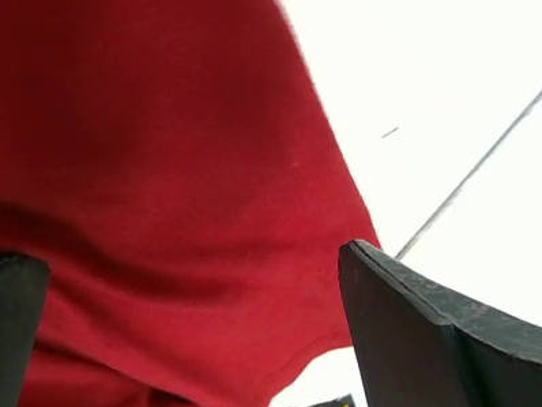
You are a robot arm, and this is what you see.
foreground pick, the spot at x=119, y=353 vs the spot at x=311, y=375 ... the spot at x=119, y=353
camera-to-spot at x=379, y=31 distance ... 0.15 m
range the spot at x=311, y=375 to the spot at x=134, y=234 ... 0.23 m
